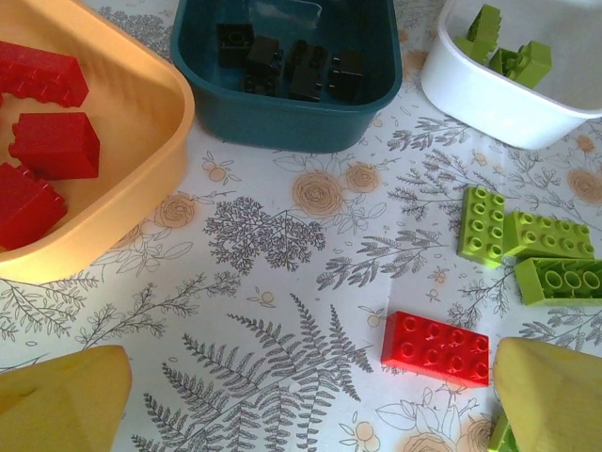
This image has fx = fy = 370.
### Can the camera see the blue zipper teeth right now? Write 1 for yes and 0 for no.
0

### Give the pixel coordinates of the table.
(282, 235)

### Is there a white bin in this image? Write 1 for yes and 0 for no.
1

### For this image, determine the depth of the surface at (268, 376). [cm] Tell me briefly.
22.2 centimetres from the camera.

### What depth does the camera see the loose red brick at (cm)? Tell me briefly.
22.7 centimetres or so.

